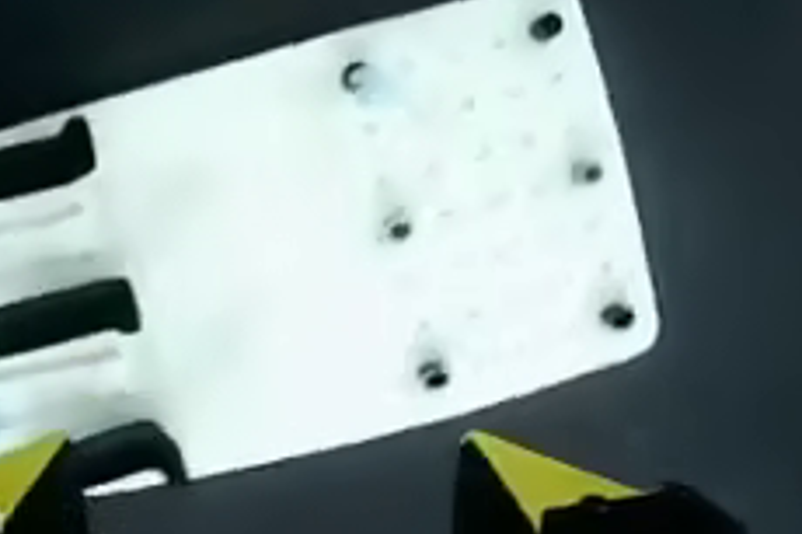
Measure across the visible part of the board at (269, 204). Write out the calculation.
Physical span ≈ 16.0 cm
Opposite edges: (232, 62), (333, 447)
Span in the image = √((333 - 232)² + (447 - 62)²) = 398 px
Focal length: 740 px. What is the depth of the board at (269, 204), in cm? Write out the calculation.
Distance = focal length · physical span / span in the image = 740 · 16.0 / 398 = 29.7 cm
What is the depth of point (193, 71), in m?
0.296
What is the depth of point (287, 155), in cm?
28.9
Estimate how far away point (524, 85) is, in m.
0.288
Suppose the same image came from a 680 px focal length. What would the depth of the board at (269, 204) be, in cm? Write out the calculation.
Distance = focal length · physical span / span in the image = 680 · 16.0 / 398 = 27.3 cm
